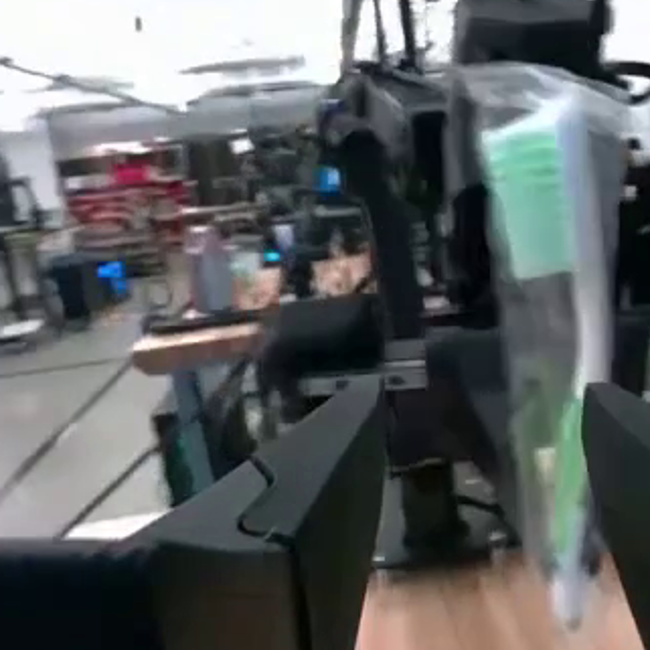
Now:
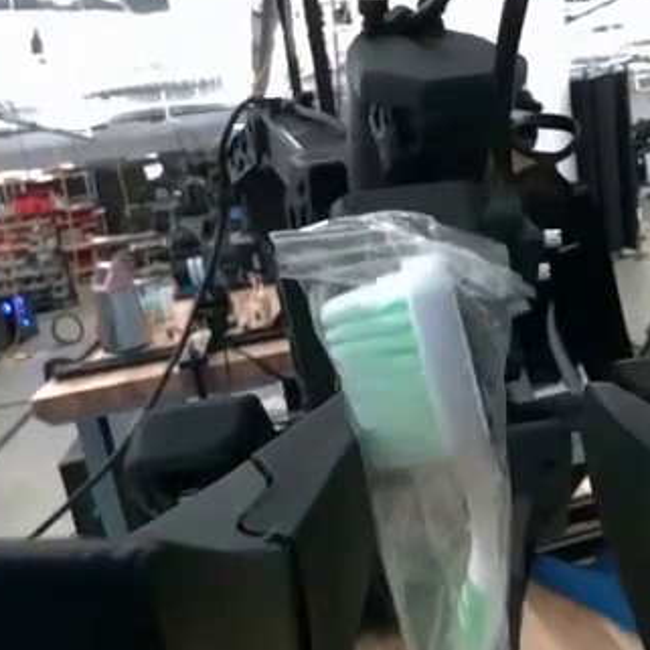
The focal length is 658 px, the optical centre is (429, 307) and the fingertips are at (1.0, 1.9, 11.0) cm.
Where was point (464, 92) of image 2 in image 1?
[561, 35]
